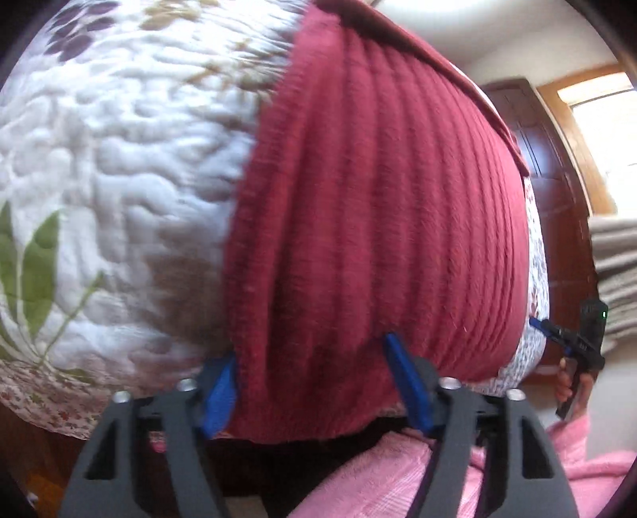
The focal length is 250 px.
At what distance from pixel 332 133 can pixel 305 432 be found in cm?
16.8

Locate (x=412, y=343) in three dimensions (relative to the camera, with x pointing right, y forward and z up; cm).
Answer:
(5.1, 12.1, -3.9)

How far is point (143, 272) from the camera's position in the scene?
0.08m

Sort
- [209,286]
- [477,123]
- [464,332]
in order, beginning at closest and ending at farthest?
[209,286] → [464,332] → [477,123]

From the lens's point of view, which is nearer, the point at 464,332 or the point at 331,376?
the point at 331,376

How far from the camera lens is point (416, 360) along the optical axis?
0.09 meters

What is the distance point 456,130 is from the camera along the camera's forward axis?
142 millimetres

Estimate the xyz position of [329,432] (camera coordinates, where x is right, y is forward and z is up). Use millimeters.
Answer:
(7, 133, -104)

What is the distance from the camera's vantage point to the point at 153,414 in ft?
0.18

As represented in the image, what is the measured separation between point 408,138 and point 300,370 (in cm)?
13.7

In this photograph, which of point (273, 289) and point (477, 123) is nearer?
point (273, 289)

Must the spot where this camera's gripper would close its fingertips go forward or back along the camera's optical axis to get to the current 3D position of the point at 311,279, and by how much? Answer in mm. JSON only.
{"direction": "back", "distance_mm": 35}

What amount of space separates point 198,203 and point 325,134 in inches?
2.50

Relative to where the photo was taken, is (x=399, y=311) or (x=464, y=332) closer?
(x=399, y=311)

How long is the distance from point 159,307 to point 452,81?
1.067 feet

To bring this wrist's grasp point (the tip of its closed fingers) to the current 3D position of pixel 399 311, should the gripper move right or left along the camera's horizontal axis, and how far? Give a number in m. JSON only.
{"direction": "right", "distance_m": 0.040}

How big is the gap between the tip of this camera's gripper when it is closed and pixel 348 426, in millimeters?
70

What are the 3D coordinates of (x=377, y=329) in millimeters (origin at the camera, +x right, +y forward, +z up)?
(28, 113, -28)

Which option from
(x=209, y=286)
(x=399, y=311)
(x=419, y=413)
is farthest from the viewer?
(x=399, y=311)

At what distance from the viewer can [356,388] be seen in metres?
0.12

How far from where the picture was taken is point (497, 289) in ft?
0.52

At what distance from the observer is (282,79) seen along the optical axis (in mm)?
89

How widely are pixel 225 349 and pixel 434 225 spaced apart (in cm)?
12.3

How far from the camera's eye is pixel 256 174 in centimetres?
8.6

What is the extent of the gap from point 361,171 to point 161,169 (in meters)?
0.09

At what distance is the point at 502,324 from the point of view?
172 millimetres

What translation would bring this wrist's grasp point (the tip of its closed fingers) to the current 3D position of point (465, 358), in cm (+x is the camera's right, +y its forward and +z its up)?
(11.7, 2.9, -3.4)
